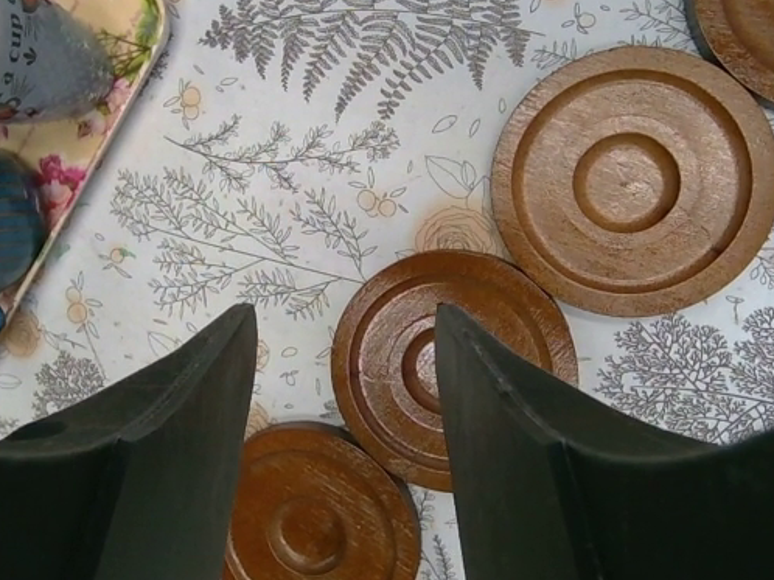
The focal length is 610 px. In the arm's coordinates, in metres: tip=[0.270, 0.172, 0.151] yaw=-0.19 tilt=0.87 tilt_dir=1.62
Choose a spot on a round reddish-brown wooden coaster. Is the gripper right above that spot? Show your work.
Round reddish-brown wooden coaster: pixel (638, 168)
Where the gripper would land: (428, 272)
Error right in the image: about 0.086 m
Error up in the image: about 0.045 m
Image right, in the arm's axes = (cos(yaw), sin(yaw)) = (cos(-0.19), sin(-0.19)) = (0.982, -0.189)
Image up, in the arm's axes = (-sin(yaw), cos(yaw)) = (0.189, 0.982)
Move = error right * image right + error up * image up = 0.086 * (0.982, -0.189) + 0.045 * (0.189, 0.982) = (0.093, 0.028) m
Target = tip + move = (0.270, 0.172) + (0.093, 0.028) = (0.363, 0.200) m
Distance to move = sqrt(0.093^2 + 0.028^2) = 0.097 m
Lined up (within 0.02 m)? 0.097 >= 0.02, so no
